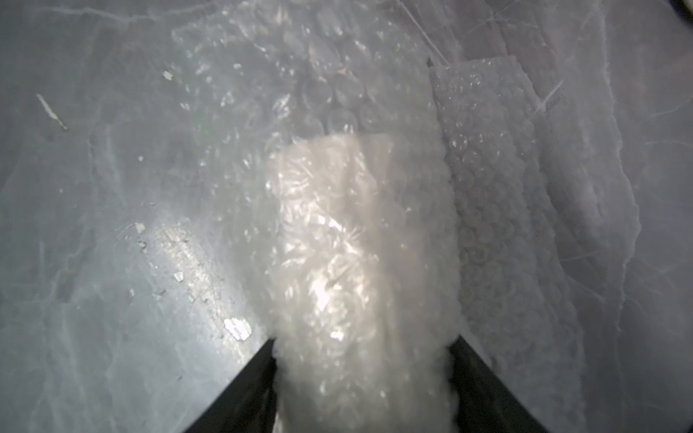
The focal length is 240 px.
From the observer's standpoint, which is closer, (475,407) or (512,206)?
(475,407)

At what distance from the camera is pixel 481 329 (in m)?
0.129

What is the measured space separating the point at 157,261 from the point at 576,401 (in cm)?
23.2

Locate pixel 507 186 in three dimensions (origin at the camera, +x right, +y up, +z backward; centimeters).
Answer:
(8.4, 1.3, -13.4)

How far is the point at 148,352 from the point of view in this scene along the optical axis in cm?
10.9

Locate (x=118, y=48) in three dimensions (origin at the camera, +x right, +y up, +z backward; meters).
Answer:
(-0.110, 0.070, -0.112)

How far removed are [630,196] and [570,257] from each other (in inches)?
2.13

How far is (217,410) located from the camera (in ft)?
0.222

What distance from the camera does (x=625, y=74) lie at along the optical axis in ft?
0.489

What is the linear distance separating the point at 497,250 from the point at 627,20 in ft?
0.532

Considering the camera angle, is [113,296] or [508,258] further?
[508,258]

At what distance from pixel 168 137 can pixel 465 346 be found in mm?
150

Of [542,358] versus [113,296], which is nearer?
[113,296]

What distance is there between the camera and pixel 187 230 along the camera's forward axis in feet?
0.373

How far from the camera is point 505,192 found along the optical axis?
0.134 metres

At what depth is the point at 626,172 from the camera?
0.147 metres

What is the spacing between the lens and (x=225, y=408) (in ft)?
0.225

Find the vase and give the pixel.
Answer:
(348, 262)
